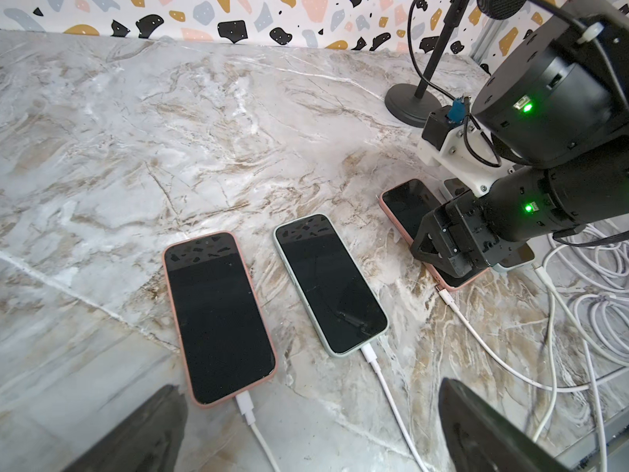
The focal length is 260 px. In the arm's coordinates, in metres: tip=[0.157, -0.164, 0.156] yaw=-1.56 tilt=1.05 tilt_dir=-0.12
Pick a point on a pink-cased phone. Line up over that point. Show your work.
Pink-cased phone: pixel (273, 372)
Where the gripper would land: (273, 412)
Offset right in the image ≈ -0.003 m
Offset up in the image ≈ 0.026 m
Image right, in the arm's axes = (cos(yaw), sin(yaw)) = (cos(-1.56), sin(-1.56)) = (0.011, -1.000)
Image up, in the arm's axes = (-sin(yaw), cos(yaw)) = (1.000, 0.011)
Move = offset right × image right + offset up × image up = -0.003 × (0.011, -1.000) + 0.026 × (1.000, 0.011) = (0.026, 0.003) m
Target = tip + move = (0.157, -0.164) + (0.026, 0.003) = (0.183, -0.161) m
Length of the move = √(0.026² + 0.003²) = 0.026 m
Lined up to begin with (within 0.02 m)? 0.026 ≥ 0.02, so no
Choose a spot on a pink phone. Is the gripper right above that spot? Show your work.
Pink phone: pixel (407, 202)
Where the gripper would land: (273, 412)
Offset right in the image ≈ 0.158 m
Offset up in the image ≈ 0.225 m
Image right, in the arm's axes = (cos(yaw), sin(yaw)) = (cos(-1.56), sin(-1.56)) = (0.011, -1.000)
Image up, in the arm's axes = (-sin(yaw), cos(yaw)) = (1.000, 0.011)
Move = offset right × image right + offset up × image up = 0.158 × (0.011, -1.000) + 0.225 × (1.000, 0.011) = (0.227, -0.156) m
Target = tip + move = (0.157, -0.164) + (0.227, -0.156) = (0.384, -0.320) m
Length of the move = √(0.227² + (-0.156)²) = 0.275 m
Lined up (within 0.02 m)? 0.275 ≥ 0.02, so no
